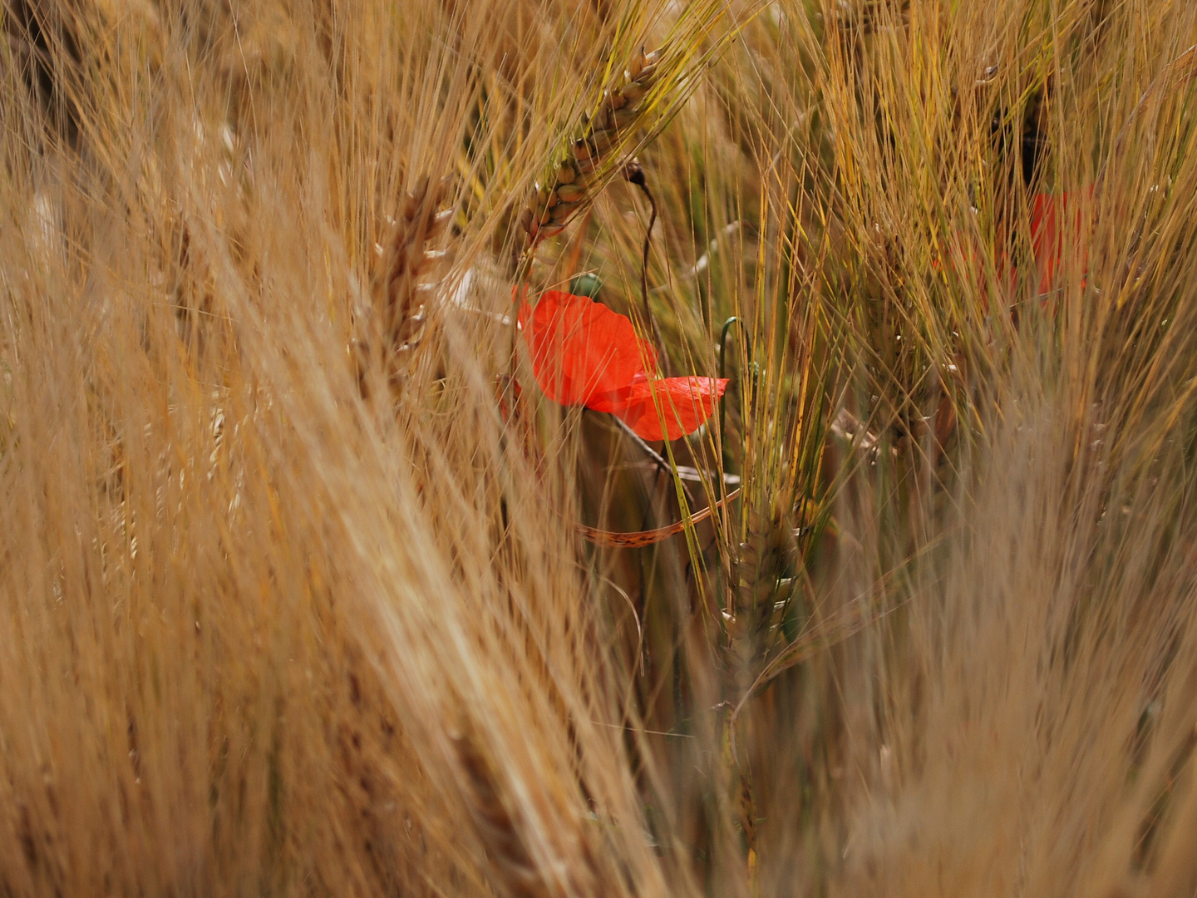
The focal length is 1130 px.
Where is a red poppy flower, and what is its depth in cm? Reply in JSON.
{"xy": [611, 369], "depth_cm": 33.3}
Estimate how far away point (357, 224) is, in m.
0.285
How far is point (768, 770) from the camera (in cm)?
34.2
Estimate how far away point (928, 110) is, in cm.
33.6
